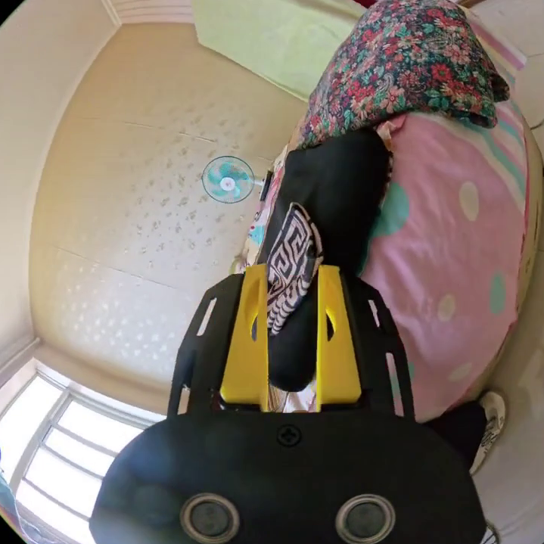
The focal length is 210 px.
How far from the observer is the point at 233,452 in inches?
1.59

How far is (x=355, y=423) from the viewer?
4.4 cm

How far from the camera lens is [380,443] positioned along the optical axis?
0.127ft

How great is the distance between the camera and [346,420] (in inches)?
1.78

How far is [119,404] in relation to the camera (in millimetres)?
1675

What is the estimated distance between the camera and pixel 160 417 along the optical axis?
1.748 m
